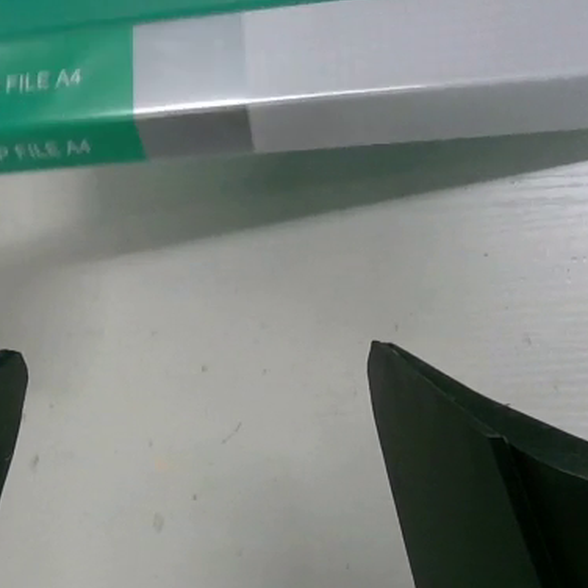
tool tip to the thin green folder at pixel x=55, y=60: 14.2 centimetres
